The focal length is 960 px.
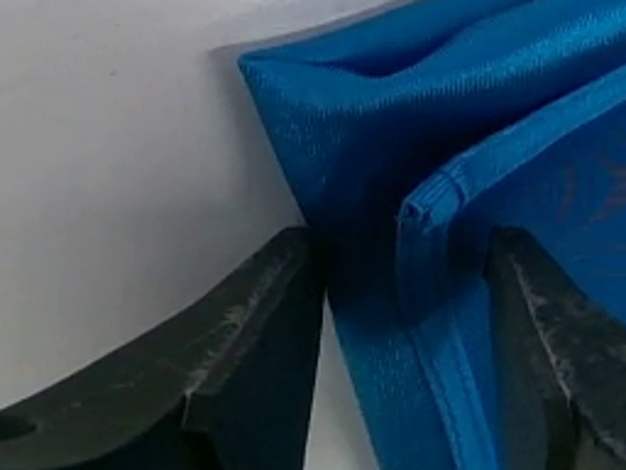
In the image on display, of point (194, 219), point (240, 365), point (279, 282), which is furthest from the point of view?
point (194, 219)

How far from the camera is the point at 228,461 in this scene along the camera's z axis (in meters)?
0.101

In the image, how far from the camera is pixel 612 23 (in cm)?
13.7

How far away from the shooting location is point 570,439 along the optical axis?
7.8 cm

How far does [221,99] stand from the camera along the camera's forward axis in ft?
0.449

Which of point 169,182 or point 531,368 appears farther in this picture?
point 169,182

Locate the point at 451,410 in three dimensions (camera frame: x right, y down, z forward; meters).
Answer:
(0.024, 0.029, 0.163)

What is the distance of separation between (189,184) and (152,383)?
2.17 inches

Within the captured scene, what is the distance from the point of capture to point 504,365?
0.458ft

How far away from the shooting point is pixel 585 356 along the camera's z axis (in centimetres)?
9.1

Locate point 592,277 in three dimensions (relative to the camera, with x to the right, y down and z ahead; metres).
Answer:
(0.051, 0.008, 0.173)

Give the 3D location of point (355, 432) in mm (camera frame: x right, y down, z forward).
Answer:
(8, 35, 176)

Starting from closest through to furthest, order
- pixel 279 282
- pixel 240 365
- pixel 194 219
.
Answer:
1. pixel 240 365
2. pixel 279 282
3. pixel 194 219

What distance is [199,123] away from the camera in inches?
5.41

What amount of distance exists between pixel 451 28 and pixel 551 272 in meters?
0.042

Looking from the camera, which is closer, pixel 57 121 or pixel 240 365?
pixel 240 365

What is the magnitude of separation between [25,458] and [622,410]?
0.045 m

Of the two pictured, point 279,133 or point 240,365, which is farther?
point 279,133

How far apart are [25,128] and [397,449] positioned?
0.083m

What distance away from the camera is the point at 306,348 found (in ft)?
0.479

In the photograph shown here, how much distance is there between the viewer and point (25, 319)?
0.143 m

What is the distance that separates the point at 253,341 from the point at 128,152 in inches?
1.66

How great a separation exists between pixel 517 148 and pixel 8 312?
0.250 ft
